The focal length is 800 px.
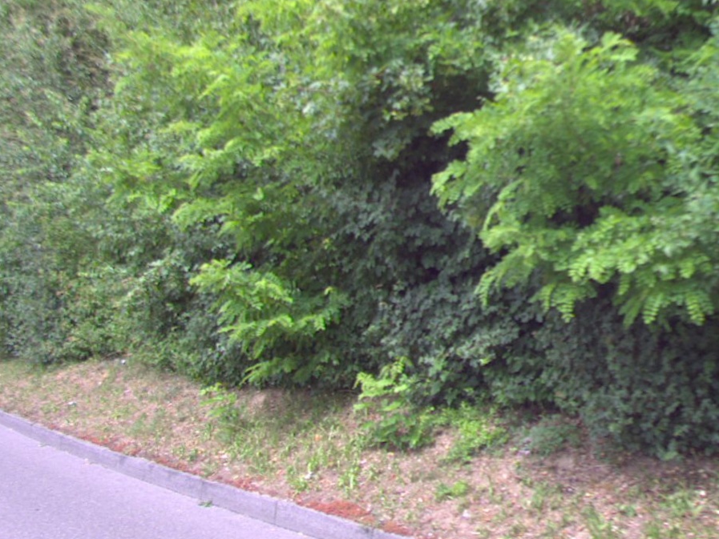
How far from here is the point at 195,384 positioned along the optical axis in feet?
27.6

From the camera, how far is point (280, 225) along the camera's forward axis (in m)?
6.33

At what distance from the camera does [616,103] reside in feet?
11.0

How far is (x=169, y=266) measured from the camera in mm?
8276

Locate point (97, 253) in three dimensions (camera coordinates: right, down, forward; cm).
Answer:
(-331, -19, 1111)

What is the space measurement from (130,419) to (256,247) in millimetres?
2216

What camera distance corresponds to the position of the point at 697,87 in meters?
3.53

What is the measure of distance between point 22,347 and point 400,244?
30.9ft

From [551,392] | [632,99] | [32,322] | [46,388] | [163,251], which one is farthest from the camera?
[32,322]

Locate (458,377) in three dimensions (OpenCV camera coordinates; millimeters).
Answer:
(685, 724, 5455)

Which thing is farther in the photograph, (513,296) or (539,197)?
(513,296)

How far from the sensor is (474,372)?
5.51 metres

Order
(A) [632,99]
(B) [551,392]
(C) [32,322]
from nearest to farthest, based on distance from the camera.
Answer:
(A) [632,99]
(B) [551,392]
(C) [32,322]

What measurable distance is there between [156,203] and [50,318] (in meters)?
4.35

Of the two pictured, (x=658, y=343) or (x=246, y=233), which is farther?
(x=246, y=233)

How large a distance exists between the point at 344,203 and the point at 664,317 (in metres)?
2.50

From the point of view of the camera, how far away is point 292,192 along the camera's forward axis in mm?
6280

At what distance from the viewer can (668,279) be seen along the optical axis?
3.40 meters

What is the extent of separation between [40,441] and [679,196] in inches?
293

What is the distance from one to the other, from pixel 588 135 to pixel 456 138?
1654mm

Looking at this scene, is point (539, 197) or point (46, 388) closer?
point (539, 197)

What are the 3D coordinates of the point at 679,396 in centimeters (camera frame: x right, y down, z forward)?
(164, 64, 390)

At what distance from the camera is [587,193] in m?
3.77
